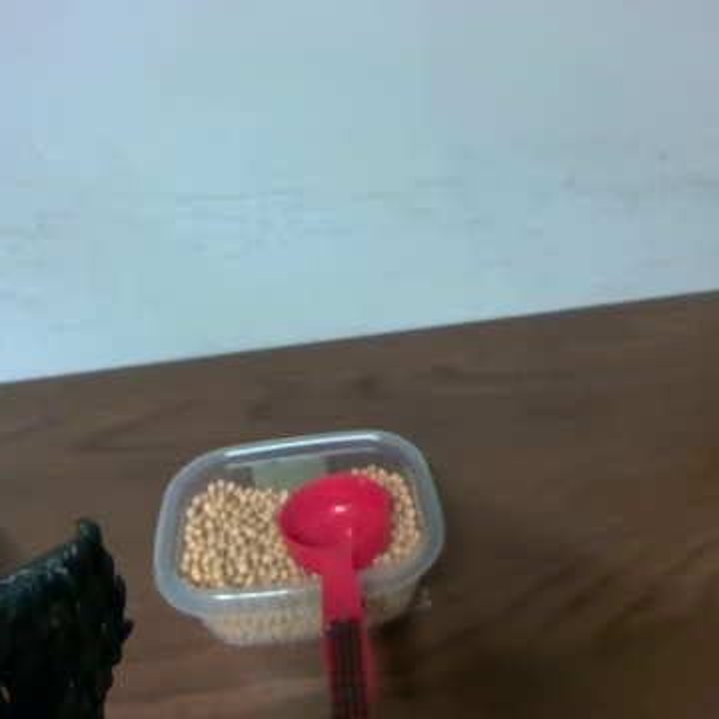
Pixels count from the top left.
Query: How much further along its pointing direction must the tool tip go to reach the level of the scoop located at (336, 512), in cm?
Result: 25.0 cm
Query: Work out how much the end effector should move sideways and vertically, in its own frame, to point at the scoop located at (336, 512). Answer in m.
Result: 0.056 m left / 0.181 m down
